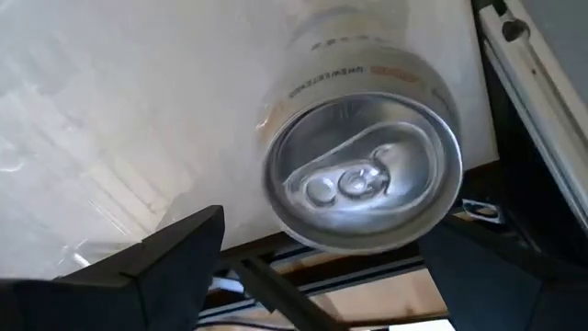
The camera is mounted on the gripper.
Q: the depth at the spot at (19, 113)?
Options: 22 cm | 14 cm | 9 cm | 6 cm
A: 22 cm
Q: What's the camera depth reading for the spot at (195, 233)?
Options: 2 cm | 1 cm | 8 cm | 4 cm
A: 8 cm
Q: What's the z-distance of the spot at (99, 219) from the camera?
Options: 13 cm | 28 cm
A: 28 cm
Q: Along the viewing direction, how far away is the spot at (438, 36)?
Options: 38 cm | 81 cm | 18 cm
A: 18 cm
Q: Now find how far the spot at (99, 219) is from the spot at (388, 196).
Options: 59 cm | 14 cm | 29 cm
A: 29 cm
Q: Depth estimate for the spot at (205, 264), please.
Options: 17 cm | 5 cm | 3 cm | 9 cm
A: 9 cm
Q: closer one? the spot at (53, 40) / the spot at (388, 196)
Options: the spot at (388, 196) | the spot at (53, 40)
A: the spot at (388, 196)
